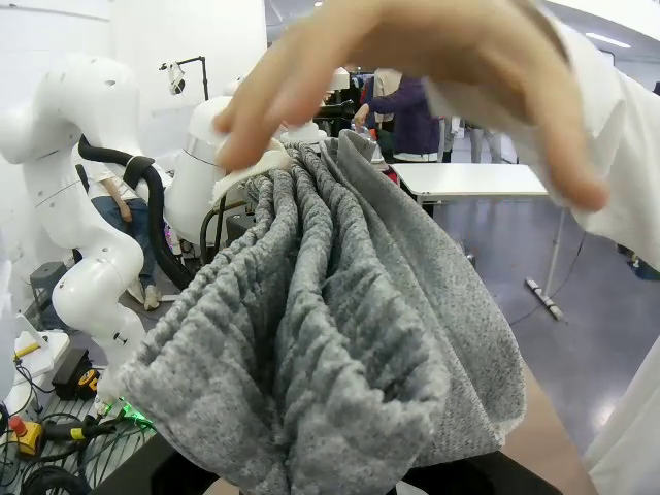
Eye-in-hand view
The point at (165, 306) and the point at (203, 47): which one is nearer to the camera?
That's the point at (165, 306).
Range to the point at (256, 47)? Round it.
Approximately 3.4 metres.
Range to the point at (157, 302)? Round it.
I'd say 2.6 metres.
Which one is more in the foreground, the point at (555, 425) or the point at (84, 168)?
The point at (555, 425), I think.
distance from camera to the point at (560, 277)? Round it.
Estimated at 2.4 metres.
how far apart the point at (203, 47) and the point at (84, 168)
Round it.
Approximately 1.8 metres.
